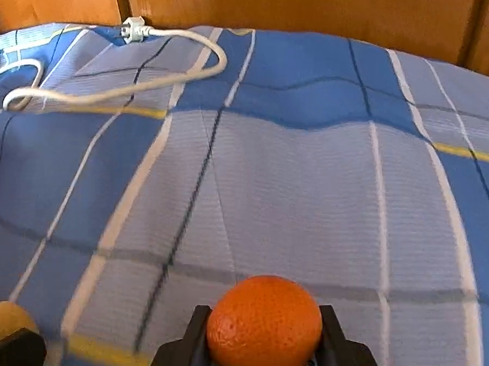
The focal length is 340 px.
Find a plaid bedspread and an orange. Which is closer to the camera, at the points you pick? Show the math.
Plaid bedspread: at (480, 234), depth ≈ 14.9 cm
Orange: at (265, 325), depth ≈ 9.3 cm
Comparison: 9.3 < 14.9
Closer: orange
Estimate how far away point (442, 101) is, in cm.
22.4
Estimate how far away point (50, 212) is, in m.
0.164
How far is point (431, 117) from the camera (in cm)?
20.9
